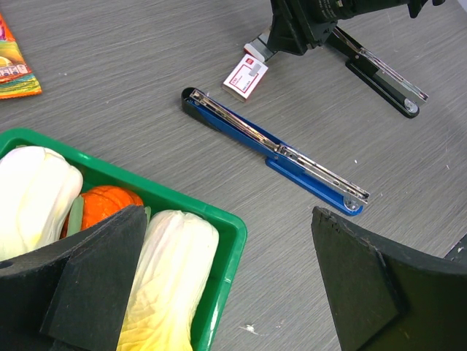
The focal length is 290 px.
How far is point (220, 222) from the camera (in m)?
0.29
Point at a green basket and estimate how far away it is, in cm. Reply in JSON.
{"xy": [98, 172], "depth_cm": 26.9}
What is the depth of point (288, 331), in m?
0.33
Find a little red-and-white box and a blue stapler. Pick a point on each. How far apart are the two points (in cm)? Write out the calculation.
Little red-and-white box: pixel (249, 72), depth ≈ 41.0 cm
Blue stapler: pixel (331, 188), depth ≈ 38.4 cm
Difference across the image ≈ 19.7 cm
Depth difference = 41.0 − 38.4 = 2.6 cm
Distance = √(difference across the image² + depth difference²) = √(19.7² + 2.6²) = 19.9 cm
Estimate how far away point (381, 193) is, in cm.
42.7
